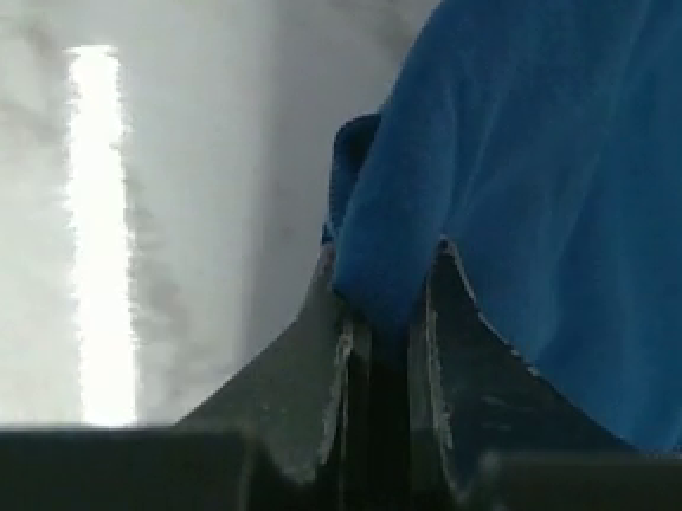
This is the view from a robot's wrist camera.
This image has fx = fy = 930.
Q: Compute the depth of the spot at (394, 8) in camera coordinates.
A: The spot at (394, 8) sits 0.268 m from the camera.
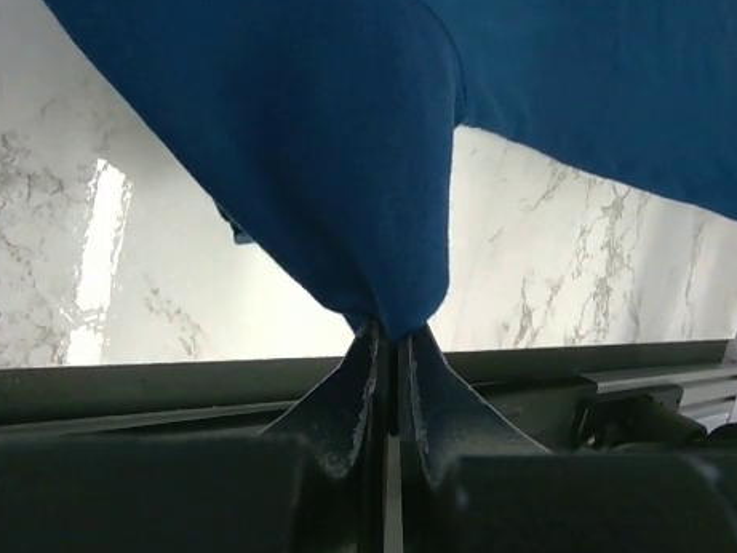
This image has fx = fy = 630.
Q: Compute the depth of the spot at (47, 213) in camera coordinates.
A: The spot at (47, 213) sits 0.234 m from the camera.
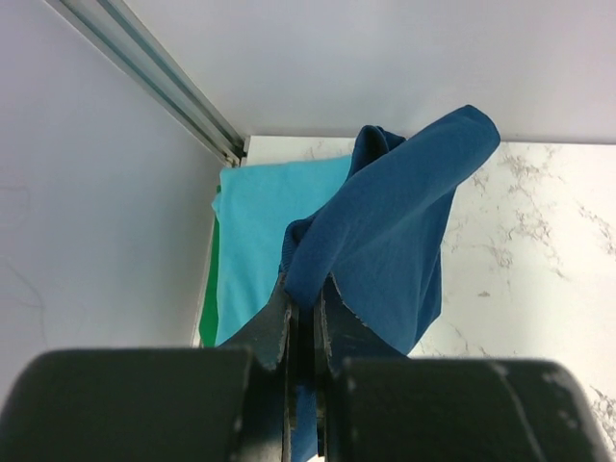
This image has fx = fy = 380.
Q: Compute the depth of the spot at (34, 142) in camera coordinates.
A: The spot at (34, 142) sits 0.268 m from the camera.
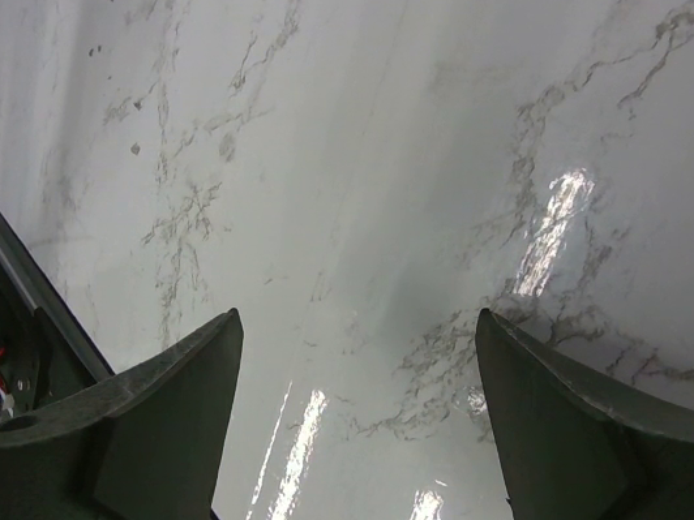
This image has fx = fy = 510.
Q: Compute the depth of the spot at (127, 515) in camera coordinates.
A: The spot at (127, 515) sits 0.079 m from the camera.
